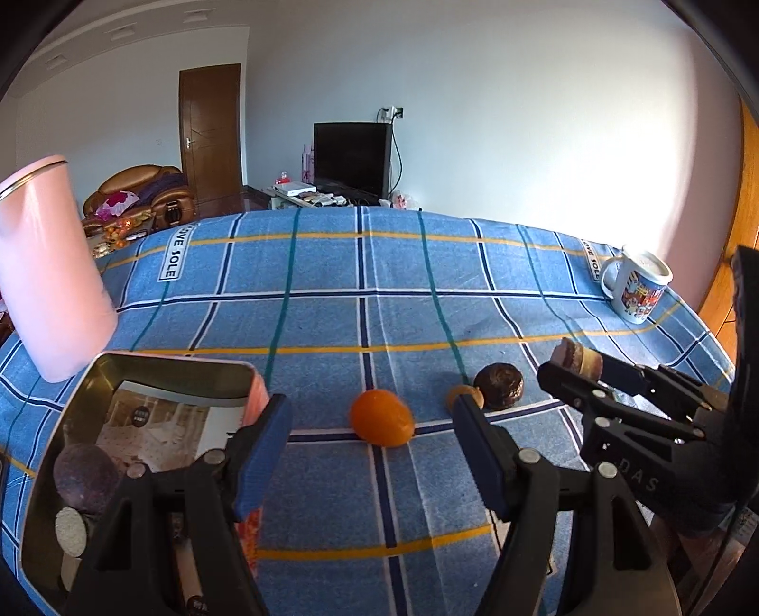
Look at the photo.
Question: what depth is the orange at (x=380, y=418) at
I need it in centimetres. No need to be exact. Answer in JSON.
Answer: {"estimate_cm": 16}

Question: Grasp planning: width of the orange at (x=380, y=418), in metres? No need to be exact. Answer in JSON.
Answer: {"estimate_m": 0.04}

